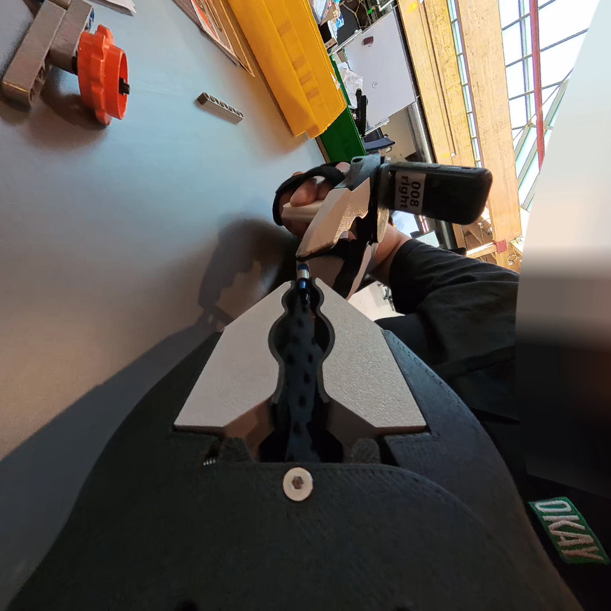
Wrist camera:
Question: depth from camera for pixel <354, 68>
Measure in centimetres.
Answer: 304.3cm

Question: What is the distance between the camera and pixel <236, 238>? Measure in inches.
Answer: 8.7in

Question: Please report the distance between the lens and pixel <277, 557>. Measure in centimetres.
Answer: 4.1cm

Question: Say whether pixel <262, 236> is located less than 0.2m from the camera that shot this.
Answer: no

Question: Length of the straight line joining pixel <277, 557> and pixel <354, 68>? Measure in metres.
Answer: 4.183m

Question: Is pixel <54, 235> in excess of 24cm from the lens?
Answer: no

